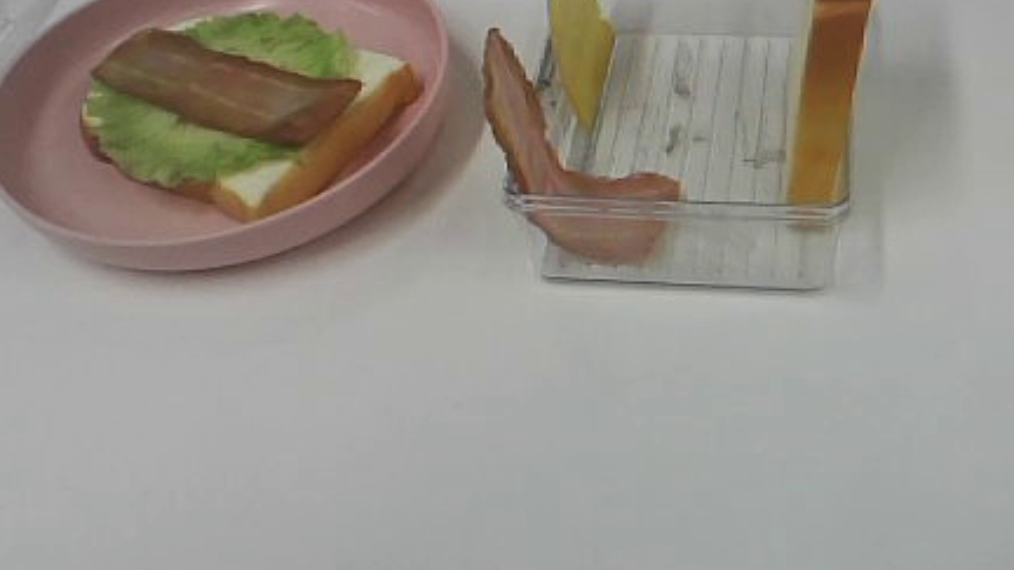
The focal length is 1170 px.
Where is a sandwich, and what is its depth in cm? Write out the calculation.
Position in the image: (238, 111)
Opposite edges: (108, 57), (361, 150)
Apparent size = sqrt((361 - 108)^2 + (150 - 57)^2) = 270 px
True size ≈ 12.4 cm
Distance = focal length * true size / apparent size = 1170 * 12.4 / 270 = 53.7 cm
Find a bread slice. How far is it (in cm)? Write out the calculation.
Position in the image: (268, 186)
Opposite edges: (223, 208), (410, 66)
Apparent size = sqrt((410 - 223)^2 + (208 - 66)^2) = 235 px
True size ≈ 10.8 cm
Distance = focal length * true size / apparent size = 1170 * 10.8 / 235 = 53.8 cm
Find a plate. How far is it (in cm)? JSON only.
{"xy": [76, 198], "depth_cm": 51.3}
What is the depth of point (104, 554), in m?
0.41
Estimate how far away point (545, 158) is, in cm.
47.6
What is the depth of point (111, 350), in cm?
46.7
